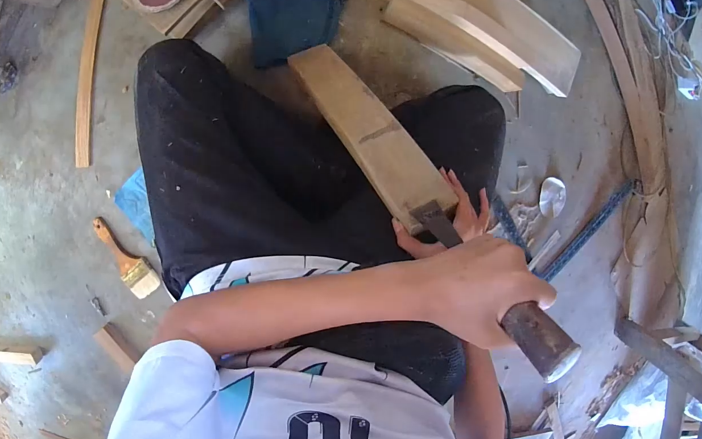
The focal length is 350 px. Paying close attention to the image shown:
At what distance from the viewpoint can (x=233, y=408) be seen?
29.2 cm

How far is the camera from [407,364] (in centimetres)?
32.7

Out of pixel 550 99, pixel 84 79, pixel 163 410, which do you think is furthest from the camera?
pixel 550 99

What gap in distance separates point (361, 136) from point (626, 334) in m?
1.195

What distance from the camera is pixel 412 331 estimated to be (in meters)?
0.325

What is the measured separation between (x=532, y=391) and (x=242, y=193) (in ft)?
3.345

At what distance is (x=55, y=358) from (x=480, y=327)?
95.4cm

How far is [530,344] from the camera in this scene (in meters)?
0.219

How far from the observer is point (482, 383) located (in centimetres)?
37.8

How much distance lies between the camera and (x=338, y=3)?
1.823ft

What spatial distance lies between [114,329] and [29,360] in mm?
312

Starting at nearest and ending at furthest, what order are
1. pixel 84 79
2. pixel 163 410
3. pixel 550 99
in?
pixel 163 410 < pixel 84 79 < pixel 550 99

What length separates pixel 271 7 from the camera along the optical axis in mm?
506

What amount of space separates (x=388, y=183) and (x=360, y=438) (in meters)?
0.292

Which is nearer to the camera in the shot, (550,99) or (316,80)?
(316,80)

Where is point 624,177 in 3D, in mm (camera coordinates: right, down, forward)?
(783, -116, 764)

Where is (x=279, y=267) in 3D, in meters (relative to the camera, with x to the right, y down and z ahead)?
(-0.080, 0.054, 0.387)

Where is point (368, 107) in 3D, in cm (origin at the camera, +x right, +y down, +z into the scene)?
(2.7, -15.6, 47.5)

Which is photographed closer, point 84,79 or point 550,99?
point 84,79

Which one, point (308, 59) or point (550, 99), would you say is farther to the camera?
point (550, 99)

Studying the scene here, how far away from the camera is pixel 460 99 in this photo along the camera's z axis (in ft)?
1.644

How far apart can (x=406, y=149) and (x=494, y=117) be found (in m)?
0.184

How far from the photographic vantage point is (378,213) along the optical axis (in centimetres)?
47.1
